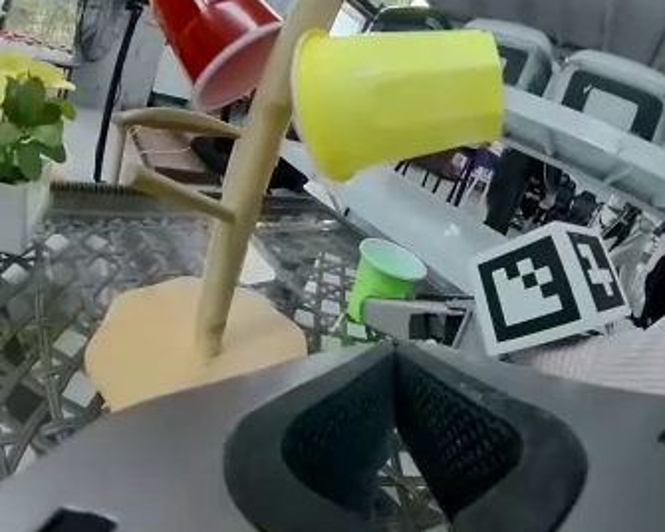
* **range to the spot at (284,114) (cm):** 13
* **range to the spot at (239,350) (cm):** 23
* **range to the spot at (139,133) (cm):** 227
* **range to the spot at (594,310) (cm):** 12
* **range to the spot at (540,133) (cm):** 61
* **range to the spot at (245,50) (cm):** 12
